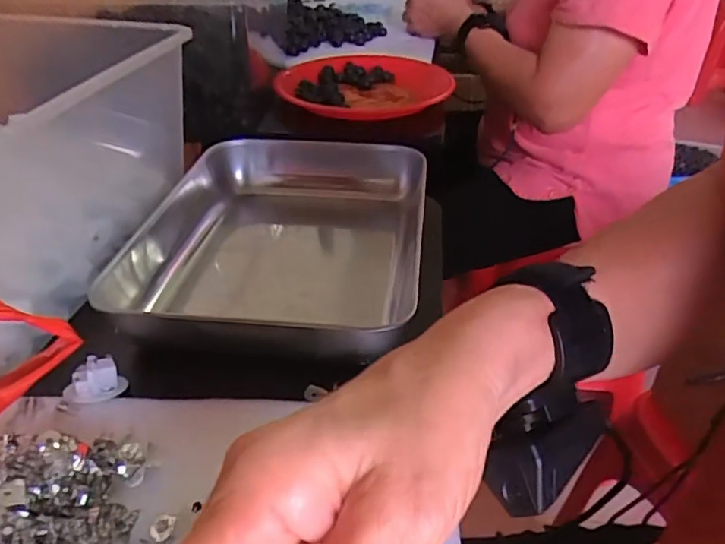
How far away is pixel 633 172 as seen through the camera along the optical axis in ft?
3.068

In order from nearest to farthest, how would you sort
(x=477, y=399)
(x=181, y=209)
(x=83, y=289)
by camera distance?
(x=477, y=399), (x=83, y=289), (x=181, y=209)

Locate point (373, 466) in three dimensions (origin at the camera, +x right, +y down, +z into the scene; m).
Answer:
(0.003, 0.054, 0.155)

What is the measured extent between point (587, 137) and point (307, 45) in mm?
481

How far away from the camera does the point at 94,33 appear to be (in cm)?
49.9

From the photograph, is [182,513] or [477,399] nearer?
[477,399]

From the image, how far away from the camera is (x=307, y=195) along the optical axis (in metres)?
0.534

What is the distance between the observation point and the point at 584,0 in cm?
71.2

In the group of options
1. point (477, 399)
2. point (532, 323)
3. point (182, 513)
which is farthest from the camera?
point (182, 513)

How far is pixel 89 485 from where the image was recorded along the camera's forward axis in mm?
269

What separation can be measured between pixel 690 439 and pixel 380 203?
0.386 meters

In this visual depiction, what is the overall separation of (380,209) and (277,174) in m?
0.102

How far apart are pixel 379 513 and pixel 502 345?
0.251ft

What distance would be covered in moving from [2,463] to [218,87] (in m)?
0.483

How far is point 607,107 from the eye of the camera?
0.831m

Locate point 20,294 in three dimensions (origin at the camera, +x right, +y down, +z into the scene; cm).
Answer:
(-22.0, 1.4, 37.4)

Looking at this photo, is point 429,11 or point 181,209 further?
point 429,11

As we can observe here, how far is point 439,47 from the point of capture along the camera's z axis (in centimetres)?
101.0

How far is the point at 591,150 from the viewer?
895 millimetres

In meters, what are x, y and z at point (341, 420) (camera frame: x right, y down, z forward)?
(-0.006, 0.042, 0.160)

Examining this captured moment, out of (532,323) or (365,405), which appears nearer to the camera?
(365,405)

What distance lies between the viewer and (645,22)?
0.709 metres
